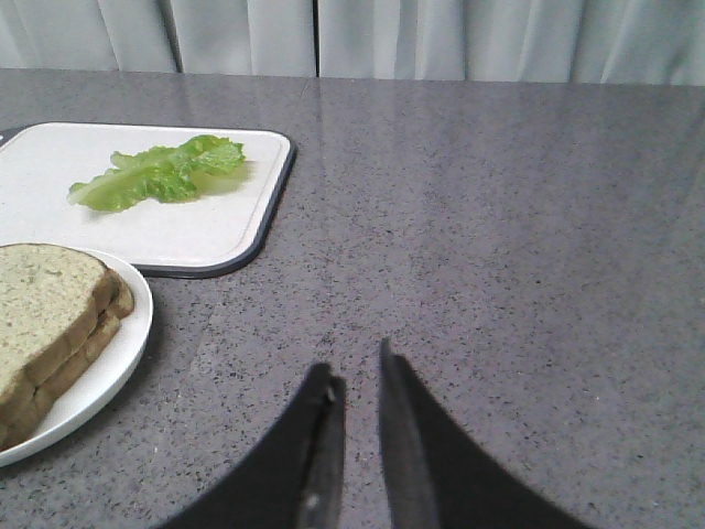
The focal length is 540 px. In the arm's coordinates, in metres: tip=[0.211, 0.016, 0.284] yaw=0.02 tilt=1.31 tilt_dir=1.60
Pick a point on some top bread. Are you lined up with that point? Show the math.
Top bread: at (64, 302)
Where the gripper would land if it went straight down: (363, 400)
Gap right in the image ~ -0.184 m
Gap up in the image ~ 0.180 m
Image right, in the arm's axes = (cos(yaw), sin(yaw)) = (cos(0.02), sin(0.02)) = (1.000, 0.020)
Image up, in the arm's axes = (-sin(yaw), cos(yaw)) = (-0.020, 1.000)
Move = gap right * image right + gap up * image up = -0.184 * (1.000, 0.020) + 0.180 * (-0.020, 1.000) = (-0.188, 0.176) m
New position = tip + move = (0.211, 0.016) + (-0.188, 0.176) = (0.023, 0.192) m
Length of the move = sqrt((-0.188)**2 + 0.176**2) = 0.258 m
Lined up (within 0.02 m)? 0.258 >= 0.02, so no
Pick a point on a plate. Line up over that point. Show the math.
Plate: at (99, 385)
Where the gripper would land if it went straight down: (363, 400)
Gap right in the image ~ -0.158 m
Gap up in the image ~ 0.142 m
Image right, in the arm's axes = (cos(yaw), sin(yaw)) = (cos(0.02), sin(0.02)) = (1.000, 0.020)
Image up, in the arm's axes = (-sin(yaw), cos(yaw)) = (-0.020, 1.000)
Move = gap right * image right + gap up * image up = -0.158 * (1.000, 0.020) + 0.142 * (-0.020, 1.000) = (-0.161, 0.139) m
New position = tip + move = (0.211, 0.016) + (-0.161, 0.139) = (0.050, 0.155) m
Length of the move = sqrt((-0.161)**2 + 0.139**2) = 0.213 m
Lined up before moving (within 0.02 m)? 0.213 >= 0.02, so no
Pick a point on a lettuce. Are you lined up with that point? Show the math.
Lettuce: at (192, 170)
Where the gripper would land if it went straight down: (363, 400)
Gap right in the image ~ -0.152 m
Gap up in the image ~ 0.369 m
Image right, in the arm's axes = (cos(yaw), sin(yaw)) = (cos(0.02), sin(0.02)) = (1.000, 0.020)
Image up, in the arm's axes = (-sin(yaw), cos(yaw)) = (-0.020, 1.000)
Move = gap right * image right + gap up * image up = -0.152 * (1.000, 0.020) + 0.369 * (-0.020, 1.000) = (-0.159, 0.366) m
New position = tip + move = (0.211, 0.016) + (-0.159, 0.366) = (0.052, 0.382) m
Length of the move = sqrt((-0.159)**2 + 0.366**2) = 0.399 m
Lined up (within 0.02 m)? 0.399 >= 0.02, so no
